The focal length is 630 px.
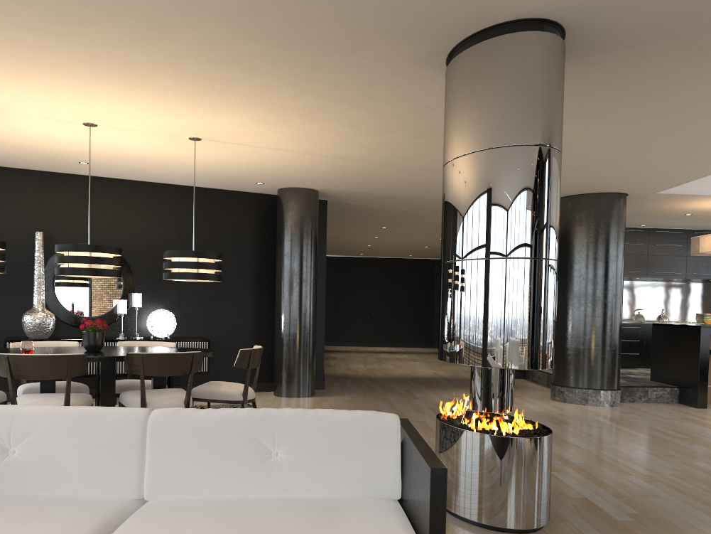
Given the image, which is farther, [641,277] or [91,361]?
[641,277]

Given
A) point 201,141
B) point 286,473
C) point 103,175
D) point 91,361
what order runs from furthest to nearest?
point 103,175
point 201,141
point 91,361
point 286,473

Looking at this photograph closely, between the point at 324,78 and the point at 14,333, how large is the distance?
5236 millimetres

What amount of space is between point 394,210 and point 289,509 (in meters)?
8.17

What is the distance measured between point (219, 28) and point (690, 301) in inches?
439

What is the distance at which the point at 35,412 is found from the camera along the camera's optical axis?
231 centimetres

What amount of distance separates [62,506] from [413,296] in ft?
57.0

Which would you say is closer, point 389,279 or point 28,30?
point 28,30

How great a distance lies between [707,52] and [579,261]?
15.2ft

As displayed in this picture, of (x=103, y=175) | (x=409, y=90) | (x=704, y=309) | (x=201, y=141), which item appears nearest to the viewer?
(x=409, y=90)

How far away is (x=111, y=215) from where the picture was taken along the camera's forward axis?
7.88m

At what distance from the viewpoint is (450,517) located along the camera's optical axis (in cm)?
352

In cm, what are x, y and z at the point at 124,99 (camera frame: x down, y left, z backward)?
(-126, 175, -491)

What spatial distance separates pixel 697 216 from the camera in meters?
9.88

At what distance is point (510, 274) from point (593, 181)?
15.4 ft

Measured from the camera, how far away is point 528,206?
335 centimetres

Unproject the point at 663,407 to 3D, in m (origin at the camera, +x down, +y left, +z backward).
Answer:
(1.81, -3.97, -7.94)

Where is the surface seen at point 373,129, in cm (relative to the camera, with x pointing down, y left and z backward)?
(-118, -16, -553)

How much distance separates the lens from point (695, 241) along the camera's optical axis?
8826 millimetres

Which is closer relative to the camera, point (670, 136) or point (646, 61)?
point (646, 61)

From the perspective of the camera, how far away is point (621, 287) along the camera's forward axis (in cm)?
808

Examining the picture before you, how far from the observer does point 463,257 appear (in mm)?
3565

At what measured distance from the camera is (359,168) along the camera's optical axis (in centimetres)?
709
